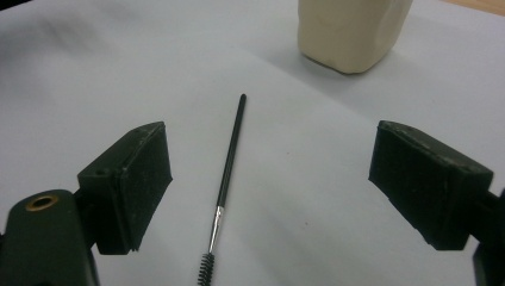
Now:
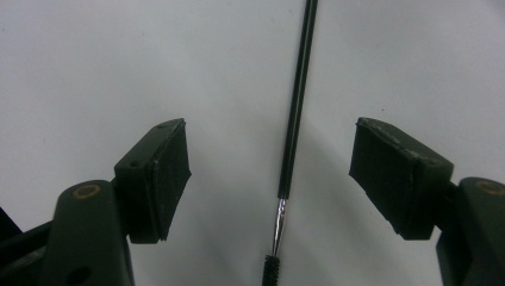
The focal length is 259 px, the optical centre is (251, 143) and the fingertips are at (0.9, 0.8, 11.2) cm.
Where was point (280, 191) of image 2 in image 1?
[218, 200]
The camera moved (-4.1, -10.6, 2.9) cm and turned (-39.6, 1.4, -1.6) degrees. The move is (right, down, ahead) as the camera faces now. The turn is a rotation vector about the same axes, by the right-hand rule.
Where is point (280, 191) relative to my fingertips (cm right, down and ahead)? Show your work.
Match in image 1: (218, 200)
Lens distortion: small
Without the rotation = (218, 200) rotated by (39.6, -1.4, 1.6) degrees = (209, 9)
Disparity in y = 9 − 191 = -182 px
Pixels from centre = 9 − 143 = -134 px
Depth = (focal length × move down − pixels from centre × move ahead) / disparity = (259 × (-10.6) − (-134) × 2.9) / (-182) = (-2745.4 − (-388.6)) / (-182) = -2356.8 / (-182) = 12.9 cm
Right of the camera = (x − centre x) × depth / focal length = (280 − 251) × 12.9 / 259 = 1.4 cm
Down from the camera = (y − centre y) × depth / focal length = (191 − 143) × 12.9 / 259 = 2.4 cm
Offset = (right, down, depth) − fingertips = (1.4, 2.4, 12.9) − (0.9, 0.8, 11.2) = (0.5, 1.6, 1.7) cm
Would the fingertips close on that exact spot? no
